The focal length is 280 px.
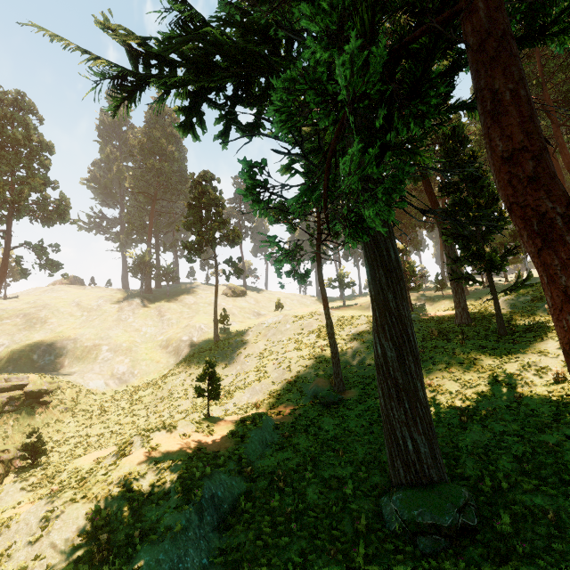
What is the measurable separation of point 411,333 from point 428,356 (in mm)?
11851

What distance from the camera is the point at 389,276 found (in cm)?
1102

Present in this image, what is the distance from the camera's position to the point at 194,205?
38.5 meters

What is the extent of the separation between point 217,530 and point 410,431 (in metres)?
7.83

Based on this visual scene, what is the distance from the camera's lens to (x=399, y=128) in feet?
22.1

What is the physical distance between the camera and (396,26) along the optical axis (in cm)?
634

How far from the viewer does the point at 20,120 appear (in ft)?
118

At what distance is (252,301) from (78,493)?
2117 inches

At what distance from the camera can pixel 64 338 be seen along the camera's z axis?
40875mm

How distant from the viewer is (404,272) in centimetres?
3300

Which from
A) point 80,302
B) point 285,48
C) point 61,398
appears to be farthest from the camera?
point 80,302

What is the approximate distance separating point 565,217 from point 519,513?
35.4ft

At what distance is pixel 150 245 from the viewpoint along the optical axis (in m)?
66.2

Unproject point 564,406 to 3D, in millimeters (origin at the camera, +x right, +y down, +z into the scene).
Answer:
(12254, 5335, 12508)

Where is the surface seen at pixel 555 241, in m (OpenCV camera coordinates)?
(2.95, -0.47, 3.11)

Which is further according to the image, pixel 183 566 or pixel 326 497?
pixel 326 497

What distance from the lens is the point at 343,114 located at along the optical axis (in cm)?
593

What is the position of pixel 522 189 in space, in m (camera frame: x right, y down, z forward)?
(2.84, -1.14, 3.41)

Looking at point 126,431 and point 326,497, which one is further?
point 126,431

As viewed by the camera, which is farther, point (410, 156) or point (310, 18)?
point (410, 156)

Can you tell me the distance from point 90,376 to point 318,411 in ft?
100

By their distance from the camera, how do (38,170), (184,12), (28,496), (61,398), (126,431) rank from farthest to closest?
(38,170) > (61,398) > (126,431) > (28,496) > (184,12)

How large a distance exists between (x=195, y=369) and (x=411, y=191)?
42.2m
